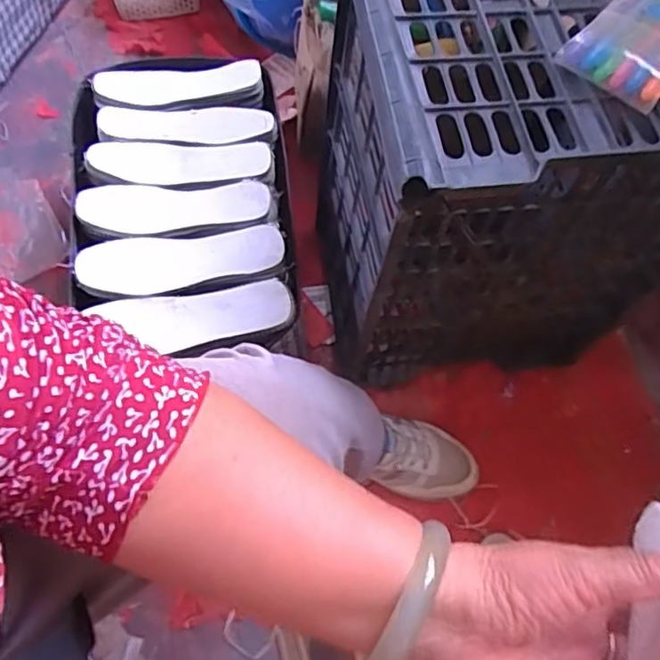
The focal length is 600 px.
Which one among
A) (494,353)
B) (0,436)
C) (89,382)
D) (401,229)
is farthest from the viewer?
(494,353)

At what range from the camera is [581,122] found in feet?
1.56

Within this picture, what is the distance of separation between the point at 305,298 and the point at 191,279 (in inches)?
9.75

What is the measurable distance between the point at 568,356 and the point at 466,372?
140 mm

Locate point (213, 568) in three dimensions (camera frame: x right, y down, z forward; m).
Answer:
(-0.055, 0.108, 0.287)

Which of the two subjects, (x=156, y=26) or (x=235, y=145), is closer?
(x=235, y=145)

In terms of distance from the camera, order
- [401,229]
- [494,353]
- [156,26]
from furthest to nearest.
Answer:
[156,26] > [494,353] > [401,229]

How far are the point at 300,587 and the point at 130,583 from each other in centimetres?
16.1

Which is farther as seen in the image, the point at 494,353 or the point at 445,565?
the point at 494,353

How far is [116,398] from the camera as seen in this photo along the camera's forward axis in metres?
0.29

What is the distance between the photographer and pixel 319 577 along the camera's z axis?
0.29 m

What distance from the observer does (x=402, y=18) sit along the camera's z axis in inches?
19.88

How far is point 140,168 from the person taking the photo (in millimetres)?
750

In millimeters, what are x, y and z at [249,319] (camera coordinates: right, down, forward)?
(-92, -14, 672)

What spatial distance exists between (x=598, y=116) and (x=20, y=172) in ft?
2.89

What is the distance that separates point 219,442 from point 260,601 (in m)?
0.07

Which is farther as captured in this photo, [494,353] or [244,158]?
[494,353]

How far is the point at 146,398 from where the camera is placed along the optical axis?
11.73 inches

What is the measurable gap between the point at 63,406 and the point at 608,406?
822 millimetres

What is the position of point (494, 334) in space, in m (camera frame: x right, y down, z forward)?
(0.208, 0.003, 0.789)

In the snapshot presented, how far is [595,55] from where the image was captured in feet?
1.58

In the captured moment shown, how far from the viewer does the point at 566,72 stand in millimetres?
489

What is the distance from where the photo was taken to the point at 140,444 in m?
0.29
